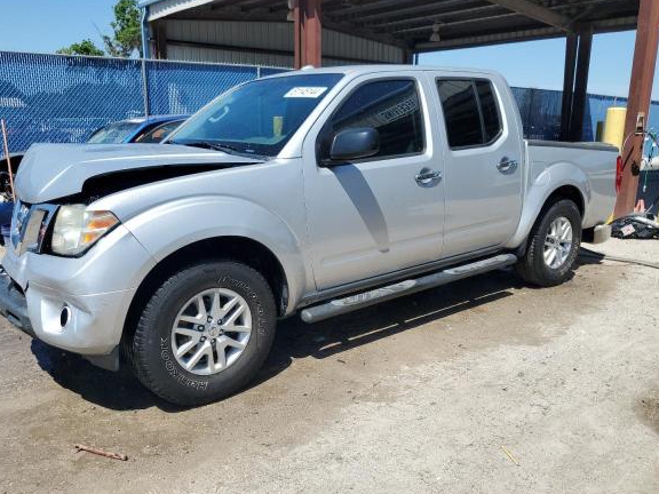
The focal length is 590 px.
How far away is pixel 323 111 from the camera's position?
3.77m

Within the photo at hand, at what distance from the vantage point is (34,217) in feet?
10.9

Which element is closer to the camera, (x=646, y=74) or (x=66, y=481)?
(x=66, y=481)

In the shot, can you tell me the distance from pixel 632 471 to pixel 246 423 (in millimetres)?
1935

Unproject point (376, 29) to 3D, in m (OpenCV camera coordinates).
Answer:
(1.89, -8.68, 23.59)

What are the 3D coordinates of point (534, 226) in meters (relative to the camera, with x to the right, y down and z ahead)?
(1.87, -0.18, 5.43)

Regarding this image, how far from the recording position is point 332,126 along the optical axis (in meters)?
3.82

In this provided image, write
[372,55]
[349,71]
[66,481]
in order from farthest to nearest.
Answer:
[372,55] → [349,71] → [66,481]

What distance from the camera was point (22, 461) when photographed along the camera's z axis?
289 cm

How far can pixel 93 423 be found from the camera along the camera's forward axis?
3.25 m

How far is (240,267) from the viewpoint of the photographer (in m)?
3.41

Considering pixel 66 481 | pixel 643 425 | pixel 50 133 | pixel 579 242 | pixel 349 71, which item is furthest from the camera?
pixel 50 133

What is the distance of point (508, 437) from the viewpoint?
311 centimetres

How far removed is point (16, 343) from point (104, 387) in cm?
116

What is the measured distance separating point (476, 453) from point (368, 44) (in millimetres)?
24176

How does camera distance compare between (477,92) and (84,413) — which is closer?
(84,413)

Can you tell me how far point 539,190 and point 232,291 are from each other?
10.3ft

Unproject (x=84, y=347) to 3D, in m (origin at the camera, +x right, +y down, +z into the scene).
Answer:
(-1.25, 0.51, 3.01)

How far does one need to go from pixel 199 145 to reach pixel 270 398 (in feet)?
5.78

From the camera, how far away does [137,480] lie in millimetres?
2746

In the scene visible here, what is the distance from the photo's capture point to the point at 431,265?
4.58m

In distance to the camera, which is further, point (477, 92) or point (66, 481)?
point (477, 92)

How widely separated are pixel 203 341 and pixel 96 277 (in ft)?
2.34
